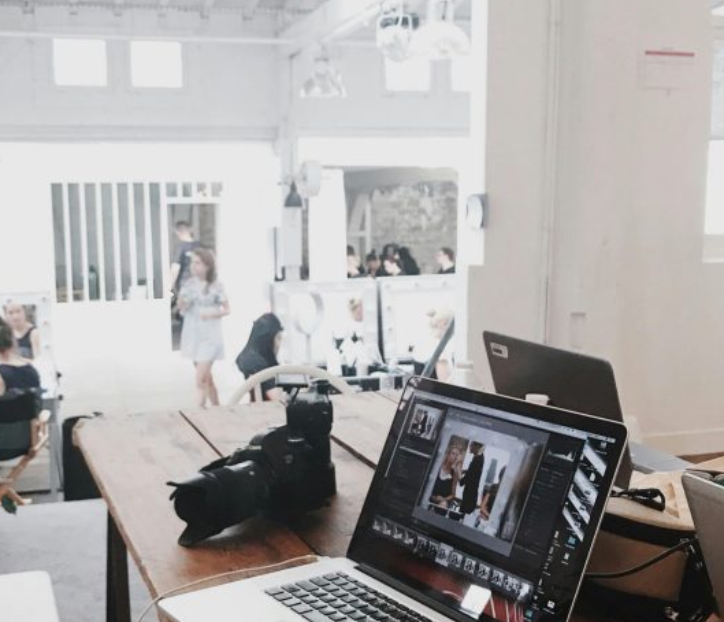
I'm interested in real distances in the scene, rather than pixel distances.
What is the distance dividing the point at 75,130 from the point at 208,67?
1726mm

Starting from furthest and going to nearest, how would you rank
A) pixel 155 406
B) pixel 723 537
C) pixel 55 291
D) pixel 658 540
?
pixel 55 291 → pixel 155 406 → pixel 658 540 → pixel 723 537

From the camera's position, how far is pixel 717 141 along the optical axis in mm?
5211

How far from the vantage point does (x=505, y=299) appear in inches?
185

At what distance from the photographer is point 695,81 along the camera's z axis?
490cm

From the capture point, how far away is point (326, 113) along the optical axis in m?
12.1

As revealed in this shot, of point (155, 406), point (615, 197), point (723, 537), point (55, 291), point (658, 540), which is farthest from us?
point (55, 291)

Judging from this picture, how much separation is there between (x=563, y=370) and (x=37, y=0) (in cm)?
1043

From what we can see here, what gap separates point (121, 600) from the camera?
85.9 inches

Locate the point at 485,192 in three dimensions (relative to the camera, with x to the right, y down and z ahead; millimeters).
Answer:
(581, -558, 4632)

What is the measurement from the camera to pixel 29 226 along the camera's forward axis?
12.0 m

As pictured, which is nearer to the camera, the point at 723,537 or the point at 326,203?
the point at 723,537

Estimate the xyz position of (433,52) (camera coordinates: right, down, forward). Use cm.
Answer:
(45, -163, 621)

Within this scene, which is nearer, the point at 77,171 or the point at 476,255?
the point at 476,255

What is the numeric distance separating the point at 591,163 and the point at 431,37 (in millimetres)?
1886

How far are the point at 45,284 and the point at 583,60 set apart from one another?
9188mm

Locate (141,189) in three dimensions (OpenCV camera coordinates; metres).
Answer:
(-2.73, -1.50, 12.11)

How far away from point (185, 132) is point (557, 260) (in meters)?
7.78

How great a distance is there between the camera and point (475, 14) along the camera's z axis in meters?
4.65

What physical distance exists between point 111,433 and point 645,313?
333 centimetres

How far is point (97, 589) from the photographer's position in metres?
3.59

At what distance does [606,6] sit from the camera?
457 centimetres

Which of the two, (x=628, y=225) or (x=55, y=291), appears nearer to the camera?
(x=628, y=225)
